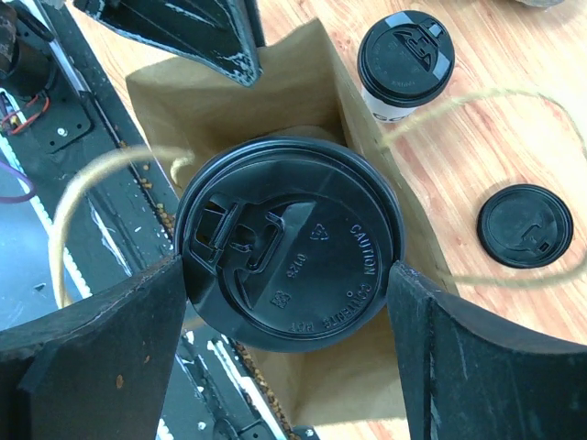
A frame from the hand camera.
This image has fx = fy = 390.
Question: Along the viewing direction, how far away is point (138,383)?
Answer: Estimated at 4.1 in.

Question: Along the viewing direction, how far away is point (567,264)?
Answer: Estimated at 17.7 in.

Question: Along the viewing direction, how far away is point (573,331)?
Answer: Estimated at 17.5 in.

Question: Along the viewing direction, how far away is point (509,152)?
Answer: Estimated at 18.1 in.

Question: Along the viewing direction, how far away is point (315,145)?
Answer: Estimated at 5.4 in.

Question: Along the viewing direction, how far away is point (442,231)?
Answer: Estimated at 18.2 in.

